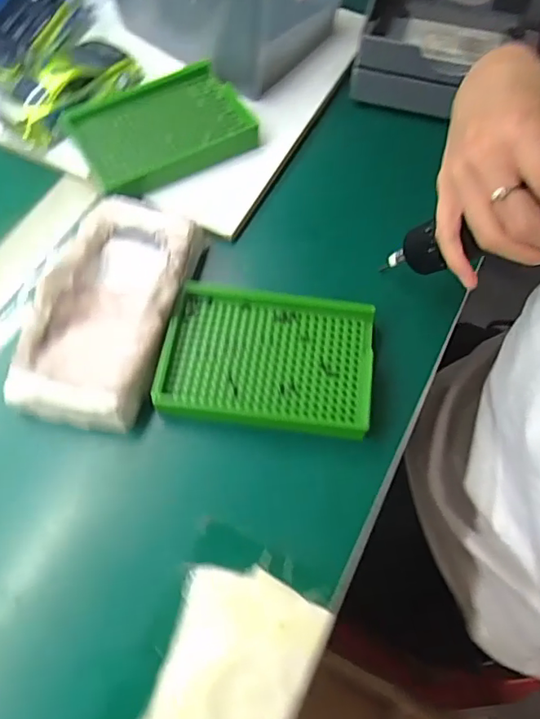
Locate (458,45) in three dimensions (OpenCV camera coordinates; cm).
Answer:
(16.0, -26.7, 46.2)

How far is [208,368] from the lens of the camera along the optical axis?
1.196 feet

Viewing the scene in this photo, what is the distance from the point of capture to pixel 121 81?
48.2 centimetres

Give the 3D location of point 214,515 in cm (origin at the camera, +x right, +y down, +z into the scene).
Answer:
(-3.4, 9.6, 33.6)

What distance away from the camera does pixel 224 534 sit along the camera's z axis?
0.33 meters

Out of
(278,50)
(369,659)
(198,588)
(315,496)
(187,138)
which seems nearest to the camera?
(198,588)

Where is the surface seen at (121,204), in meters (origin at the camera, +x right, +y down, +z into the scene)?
(-0.110, -0.115, 0.404)

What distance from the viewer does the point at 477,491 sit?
1.363 ft

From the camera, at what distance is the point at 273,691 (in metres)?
0.29

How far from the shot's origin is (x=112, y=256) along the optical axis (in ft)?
1.30

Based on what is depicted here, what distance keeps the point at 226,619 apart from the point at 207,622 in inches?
0.42

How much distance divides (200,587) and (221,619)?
2.1cm

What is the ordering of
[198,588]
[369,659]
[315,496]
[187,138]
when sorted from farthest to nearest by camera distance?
[369,659]
[187,138]
[315,496]
[198,588]

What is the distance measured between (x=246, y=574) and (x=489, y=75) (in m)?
0.31

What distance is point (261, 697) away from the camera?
0.29 meters

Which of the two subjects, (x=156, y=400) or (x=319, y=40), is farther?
(x=319, y=40)

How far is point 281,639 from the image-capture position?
302 mm

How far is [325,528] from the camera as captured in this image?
33.6 centimetres

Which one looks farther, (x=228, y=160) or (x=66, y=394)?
(x=228, y=160)

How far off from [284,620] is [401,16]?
494mm

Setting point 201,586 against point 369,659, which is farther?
point 369,659

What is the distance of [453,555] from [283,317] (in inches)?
10.18

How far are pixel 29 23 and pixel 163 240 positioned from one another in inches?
10.39
